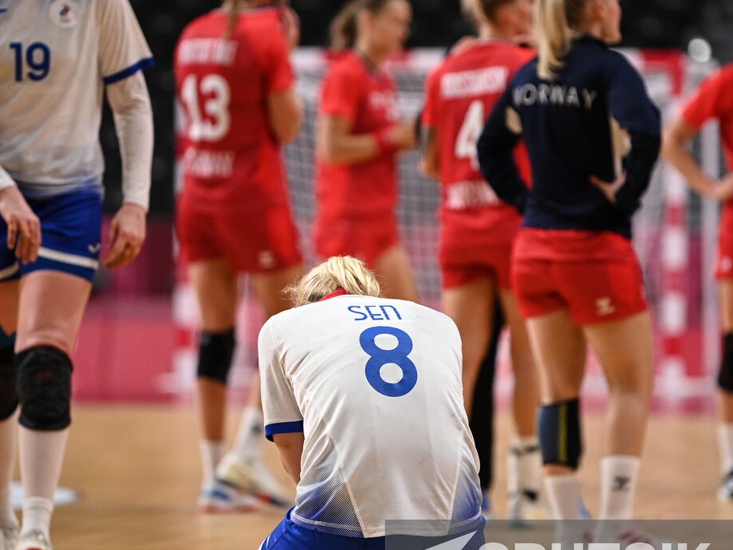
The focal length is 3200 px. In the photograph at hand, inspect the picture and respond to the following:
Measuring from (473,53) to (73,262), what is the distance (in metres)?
3.42

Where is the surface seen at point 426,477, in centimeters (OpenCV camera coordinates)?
(13, 43, 685)

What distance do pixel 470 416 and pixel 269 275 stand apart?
1.06m

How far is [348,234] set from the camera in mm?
13805

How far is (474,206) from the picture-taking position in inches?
474

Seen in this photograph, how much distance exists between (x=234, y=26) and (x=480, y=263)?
1.60 meters

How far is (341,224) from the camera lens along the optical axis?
13.9 metres

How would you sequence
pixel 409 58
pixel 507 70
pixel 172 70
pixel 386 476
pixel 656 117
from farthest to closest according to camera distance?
pixel 172 70
pixel 409 58
pixel 507 70
pixel 656 117
pixel 386 476

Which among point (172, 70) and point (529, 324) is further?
point (172, 70)

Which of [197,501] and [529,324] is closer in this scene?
[529,324]

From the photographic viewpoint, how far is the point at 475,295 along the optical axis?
12.2m

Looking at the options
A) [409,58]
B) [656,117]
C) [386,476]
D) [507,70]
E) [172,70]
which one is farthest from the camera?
[172,70]

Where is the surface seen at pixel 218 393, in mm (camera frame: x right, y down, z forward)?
(-599, 480, 12958)

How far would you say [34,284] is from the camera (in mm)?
8935

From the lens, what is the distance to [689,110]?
14.1 metres

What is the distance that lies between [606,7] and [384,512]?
355 cm

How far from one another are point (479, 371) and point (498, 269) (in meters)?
0.62

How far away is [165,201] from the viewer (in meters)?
29.6

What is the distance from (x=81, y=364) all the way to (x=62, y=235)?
16.0 m

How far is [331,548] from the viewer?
682 cm

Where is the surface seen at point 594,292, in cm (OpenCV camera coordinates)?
(70, 5, 983)

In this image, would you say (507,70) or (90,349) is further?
(90,349)

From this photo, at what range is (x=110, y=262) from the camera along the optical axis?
30.5 feet
